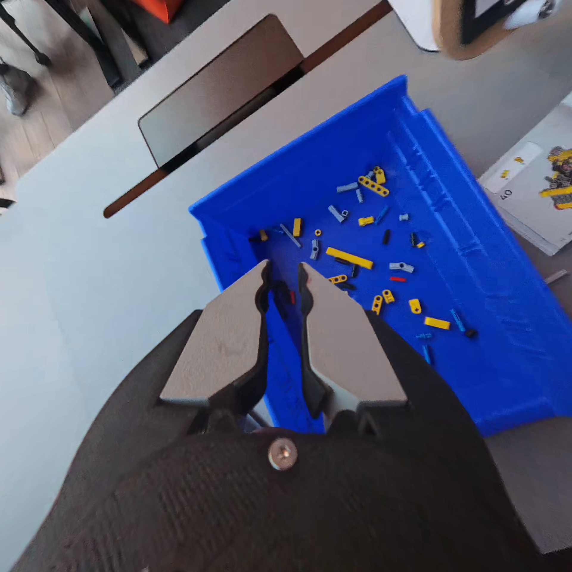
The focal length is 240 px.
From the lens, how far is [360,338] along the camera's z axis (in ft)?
0.269

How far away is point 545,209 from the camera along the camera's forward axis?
0.780ft

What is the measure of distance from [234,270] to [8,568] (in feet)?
2.055

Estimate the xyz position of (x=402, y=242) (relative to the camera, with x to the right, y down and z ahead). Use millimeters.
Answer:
(132, -49, 274)

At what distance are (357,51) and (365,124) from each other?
0.566 ft

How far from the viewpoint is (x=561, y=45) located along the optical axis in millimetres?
250

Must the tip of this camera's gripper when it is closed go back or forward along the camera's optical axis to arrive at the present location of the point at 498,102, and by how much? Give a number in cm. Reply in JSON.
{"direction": "forward", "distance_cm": 10.9}

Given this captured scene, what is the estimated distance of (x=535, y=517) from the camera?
0.232m

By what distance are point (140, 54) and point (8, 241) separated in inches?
56.33

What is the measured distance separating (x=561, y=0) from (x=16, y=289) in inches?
30.23

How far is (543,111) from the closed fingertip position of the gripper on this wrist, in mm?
332

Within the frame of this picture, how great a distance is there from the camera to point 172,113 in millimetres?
365

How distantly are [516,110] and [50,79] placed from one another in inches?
93.95

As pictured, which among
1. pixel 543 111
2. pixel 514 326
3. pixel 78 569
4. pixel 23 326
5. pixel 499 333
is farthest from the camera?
pixel 23 326

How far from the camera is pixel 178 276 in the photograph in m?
0.345

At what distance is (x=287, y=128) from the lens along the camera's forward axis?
0.319 m

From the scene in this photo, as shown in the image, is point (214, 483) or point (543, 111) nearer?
point (214, 483)

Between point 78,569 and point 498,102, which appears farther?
point 498,102

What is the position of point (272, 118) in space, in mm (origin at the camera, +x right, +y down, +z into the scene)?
(-18, -227, 325)

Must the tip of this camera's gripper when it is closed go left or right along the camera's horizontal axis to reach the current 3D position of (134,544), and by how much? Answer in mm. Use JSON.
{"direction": "left", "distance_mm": 24}

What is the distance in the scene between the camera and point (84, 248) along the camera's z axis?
0.390 m

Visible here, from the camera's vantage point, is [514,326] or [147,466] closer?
[147,466]

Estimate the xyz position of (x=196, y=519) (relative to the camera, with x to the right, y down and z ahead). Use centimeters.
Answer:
(-1.5, 4.0, 4.1)

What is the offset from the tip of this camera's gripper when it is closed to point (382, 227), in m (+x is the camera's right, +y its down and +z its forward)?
(0.112, -0.053, 0.128)

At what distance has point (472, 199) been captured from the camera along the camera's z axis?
17.8 cm

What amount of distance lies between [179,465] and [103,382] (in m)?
0.420

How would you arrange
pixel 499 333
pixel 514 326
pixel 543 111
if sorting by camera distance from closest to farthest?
pixel 514 326 → pixel 499 333 → pixel 543 111
